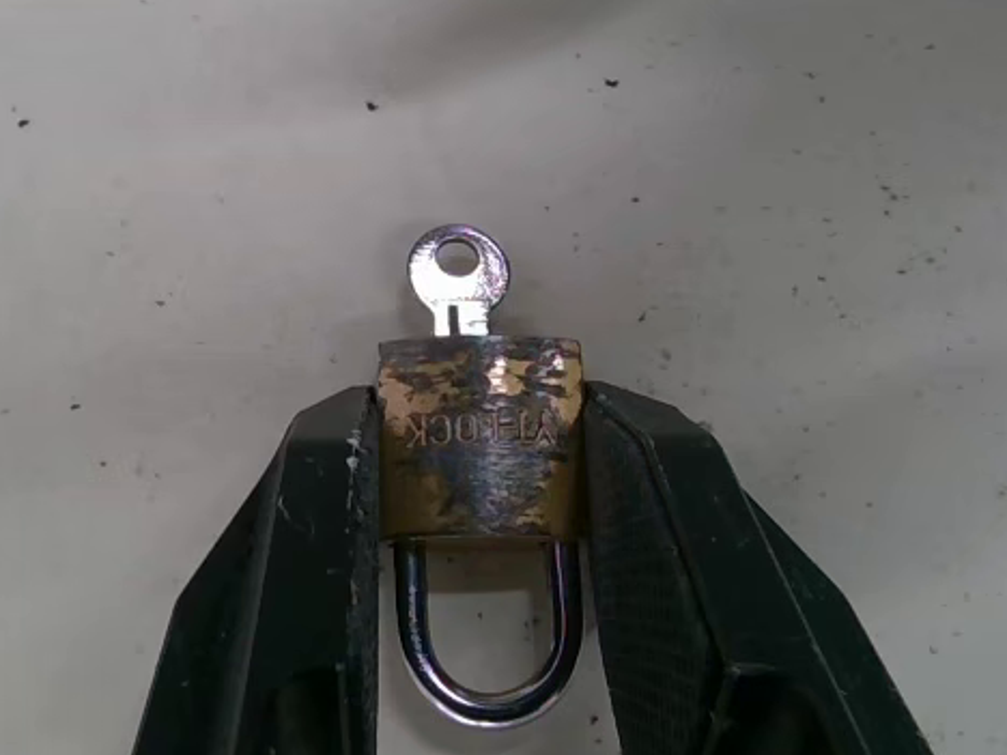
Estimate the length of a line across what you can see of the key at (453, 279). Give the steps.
Real size ≈ 1.2 cm
Edge pixels: (412, 282), (509, 277)
Apparent size = √((509 - 412)² + (282 - 277)²) = 97 px
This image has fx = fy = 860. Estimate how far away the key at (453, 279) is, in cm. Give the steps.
Distance from the camera = focal length · real size / apparent size = 860 · 1.2 / 97 = 10.6 cm
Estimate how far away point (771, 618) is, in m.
0.062
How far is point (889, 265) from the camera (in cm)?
10.9
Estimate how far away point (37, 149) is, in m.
0.122
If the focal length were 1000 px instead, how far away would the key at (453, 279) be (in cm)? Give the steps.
Distance from the camera = focal length · real size / apparent size = 1000 · 1.2 / 97 = 12.4 cm
